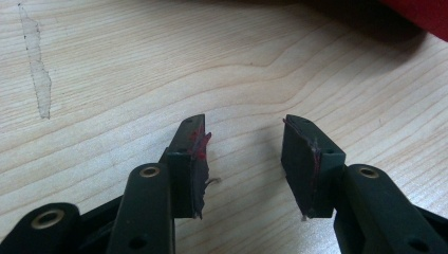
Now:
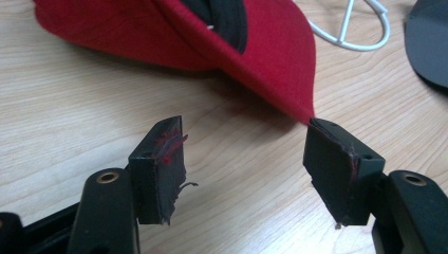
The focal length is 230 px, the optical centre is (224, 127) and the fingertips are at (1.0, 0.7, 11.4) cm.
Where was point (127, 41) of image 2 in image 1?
out of view
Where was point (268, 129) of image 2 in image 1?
[377, 59]
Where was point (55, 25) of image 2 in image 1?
out of view
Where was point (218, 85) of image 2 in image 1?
[304, 11]
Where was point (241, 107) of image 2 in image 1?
[337, 34]
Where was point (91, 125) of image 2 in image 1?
[161, 60]
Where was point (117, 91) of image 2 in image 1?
[186, 24]
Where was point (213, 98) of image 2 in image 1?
[300, 26]
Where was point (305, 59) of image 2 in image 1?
out of view
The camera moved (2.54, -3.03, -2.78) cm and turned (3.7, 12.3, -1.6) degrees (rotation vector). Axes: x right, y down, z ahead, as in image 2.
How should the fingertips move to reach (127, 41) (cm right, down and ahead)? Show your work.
Match in image 1: out of view, so can't triangulate
Estimated depth ≈ 15.2 cm
Right of the camera = (x - centre x) * depth / focal length = (127 - 224) * 15.2 / 230 = -6.4 cm
Down from the camera = (y - centre y) * depth / focal length = (41 - 127) * 15.2 / 230 = -5.7 cm
Offset = (right, down, depth) - fingertips = (-6.4, -5.7, 15.2) - (1.0, 0.7, 11.4) = (-7.4, -6.4, 3.8) cm
Between the fingers? no
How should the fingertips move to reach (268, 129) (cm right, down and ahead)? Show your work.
Match in image 1: (377, 59)
Lens distortion: small
Corrected for the turn = (377, 59) rotated by (-3.7, -12.3, 1.6) degrees = (314, 84)
Parallax in x = 314 - 268 = 46 px
Pixels from centre = 314 - 224 = 90 px
Depth = (focal length * move right - pixels from centre * move ahead) / parallax = (230 * 2.54 - 90 * (-2.78)) / 46 = (584.2 - (-250.2)) / 46 = 834.4 / 46 = 18.1 cm
Right of the camera = (x - centre x) * depth / focal length = (268 - 224) * 18.1 / 230 = 3.5 cm
Down from the camera = (y - centre y) * depth / focal length = (129 - 127) * 18.1 / 230 = 0.2 cm
Offset = (right, down, depth) - fingertips = (3.5, 0.2, 18.1) - (1.0, 0.7, 11.4) = (2.5, -0.5, 6.7) cm
Between the fingers? no
